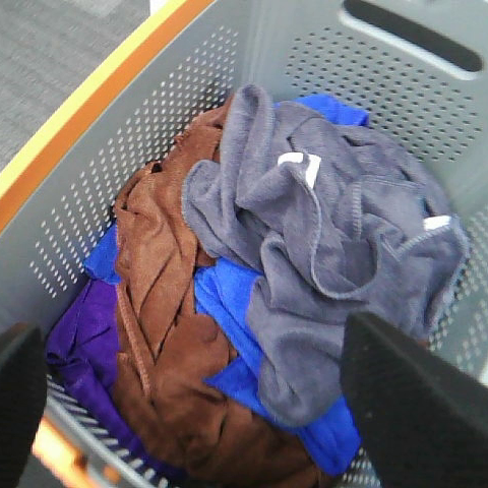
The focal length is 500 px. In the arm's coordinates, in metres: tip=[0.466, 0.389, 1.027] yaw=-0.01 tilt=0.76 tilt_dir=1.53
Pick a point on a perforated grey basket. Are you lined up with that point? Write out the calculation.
Perforated grey basket: pixel (171, 113)
Where the gripper would land if it went straight down: (167, 404)
Error right in the image ~ -0.002 m
Error up in the image ~ 0.220 m
Image right, in the arm's axes = (cos(yaw), sin(yaw)) = (cos(-0.01), sin(-0.01)) = (1.000, -0.010)
Image up, in the arm's axes = (-sin(yaw), cos(yaw)) = (0.010, 1.000)
Move = error right * image right + error up * image up = -0.002 * (1.000, -0.010) + 0.220 * (0.010, 1.000) = (0.000, 0.220) m
Target = tip + move = (0.466, 0.389) + (0.000, 0.220) = (0.466, 0.609) m
Distance to move = sqrt(0.000**2 + 0.220**2) = 0.220 m
Lined up (within 0.02 m)? 0.220 >= 0.02, so no
